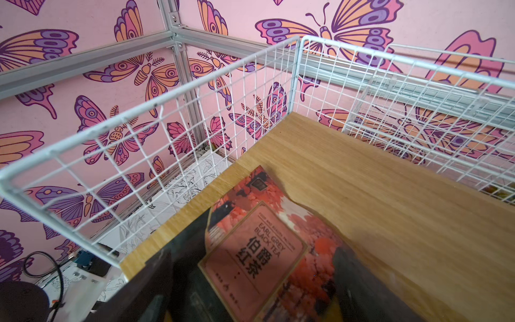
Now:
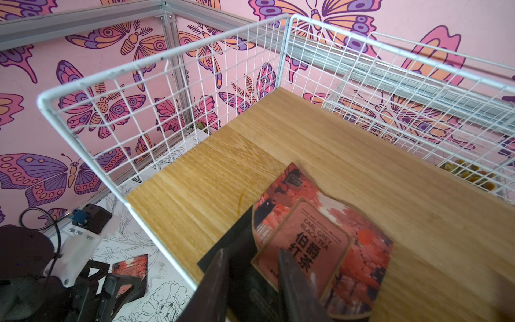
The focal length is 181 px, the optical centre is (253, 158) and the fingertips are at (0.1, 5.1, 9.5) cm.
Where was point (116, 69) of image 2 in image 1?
[100, 124]
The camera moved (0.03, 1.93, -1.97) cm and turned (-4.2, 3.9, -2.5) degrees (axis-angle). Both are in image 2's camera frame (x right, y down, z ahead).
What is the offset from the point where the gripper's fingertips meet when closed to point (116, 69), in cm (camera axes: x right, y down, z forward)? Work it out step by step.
In image 1: (100, 124)
Lens distortion: small
Corrected for the turn = (100, 124) rotated by (4.2, -3.9, 2.5) degrees = (76, 100)
Disparity in x = 76 − 116 = -40 px
Pixels from centre = 76 − 253 = -177 px
Depth = (focal length × move right − pixels from centre × move ahead) / disparity = (181 × 0.03 − (-177) × (-1.97)) / (-40) = (5.43 − 348.69) / (-40) = -343.26 / (-40) = 8.6 cm
Right of the camera ≈ -6.5 cm
Down from the camera ≈ -3.9 cm
From the fingertips = (right, down, depth) − fingertips = (-6.5, -3.9, 8.6) − (0.1, 5.1, 9.5) = (-6.6, -9.0, -0.9) cm
Between the fingers? no
